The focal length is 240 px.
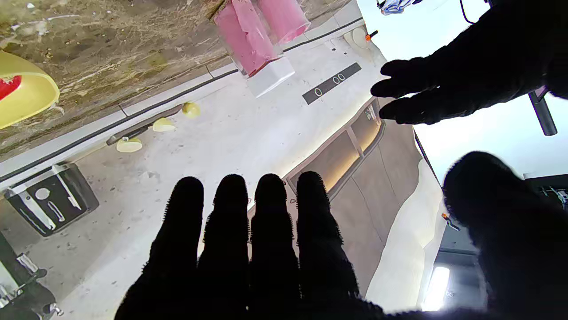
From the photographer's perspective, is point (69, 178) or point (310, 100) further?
point (310, 100)

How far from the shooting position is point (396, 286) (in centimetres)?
80.9

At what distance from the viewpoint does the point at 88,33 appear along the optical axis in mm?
238

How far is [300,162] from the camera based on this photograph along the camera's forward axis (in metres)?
0.694

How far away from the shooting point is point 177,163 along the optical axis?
1.761ft

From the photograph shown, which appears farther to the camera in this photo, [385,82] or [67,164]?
[67,164]

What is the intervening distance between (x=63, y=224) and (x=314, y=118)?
65.4cm

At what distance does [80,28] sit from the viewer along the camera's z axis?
225 millimetres

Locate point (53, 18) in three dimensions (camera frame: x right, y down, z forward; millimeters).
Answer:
(-183, -116, 196)

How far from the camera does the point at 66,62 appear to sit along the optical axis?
257 mm

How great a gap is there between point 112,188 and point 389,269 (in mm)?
839

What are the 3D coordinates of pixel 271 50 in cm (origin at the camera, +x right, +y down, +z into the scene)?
(-0.7, -16.4, 36.6)

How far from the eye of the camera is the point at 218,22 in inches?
14.09

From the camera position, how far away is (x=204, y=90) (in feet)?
2.041

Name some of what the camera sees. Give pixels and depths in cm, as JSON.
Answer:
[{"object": "cup", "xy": [284, 18], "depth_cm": 39.8}, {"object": "container", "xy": [248, 45], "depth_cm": 34.9}]

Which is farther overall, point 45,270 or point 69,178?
point 69,178

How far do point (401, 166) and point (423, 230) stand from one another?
27.1 cm

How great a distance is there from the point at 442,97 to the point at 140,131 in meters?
0.542
